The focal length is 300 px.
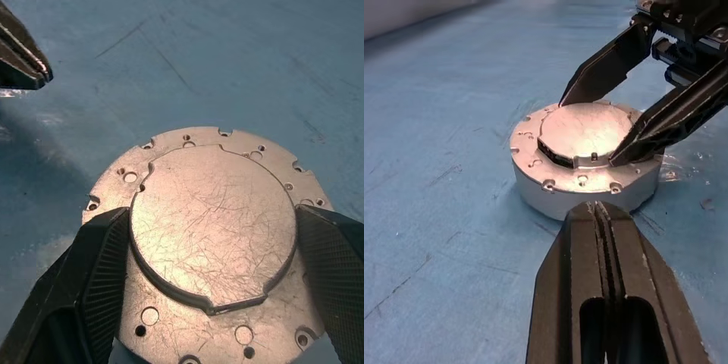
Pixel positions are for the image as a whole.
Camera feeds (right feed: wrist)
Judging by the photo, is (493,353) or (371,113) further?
(371,113)

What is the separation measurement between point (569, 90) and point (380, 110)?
23.5 centimetres

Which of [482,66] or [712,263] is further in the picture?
[482,66]

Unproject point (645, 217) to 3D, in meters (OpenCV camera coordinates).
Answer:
(0.059, 0.021, 0.174)

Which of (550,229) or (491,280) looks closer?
(491,280)

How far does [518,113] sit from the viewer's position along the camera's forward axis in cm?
28.7

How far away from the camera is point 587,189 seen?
156 mm

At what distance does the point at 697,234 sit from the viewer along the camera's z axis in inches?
6.27

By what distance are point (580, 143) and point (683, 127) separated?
0.187ft

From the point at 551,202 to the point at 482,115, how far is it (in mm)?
160

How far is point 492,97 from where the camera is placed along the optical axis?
1.062 ft

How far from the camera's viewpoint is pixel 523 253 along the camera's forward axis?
164mm

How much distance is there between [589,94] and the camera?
0.198 m

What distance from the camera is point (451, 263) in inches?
6.49

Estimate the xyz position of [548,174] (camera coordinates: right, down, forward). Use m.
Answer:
(0.001, -0.004, 0.167)

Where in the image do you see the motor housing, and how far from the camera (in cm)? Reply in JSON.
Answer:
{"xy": [576, 190], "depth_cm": 15.7}

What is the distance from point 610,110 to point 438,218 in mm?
130

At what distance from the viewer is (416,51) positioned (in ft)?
1.583
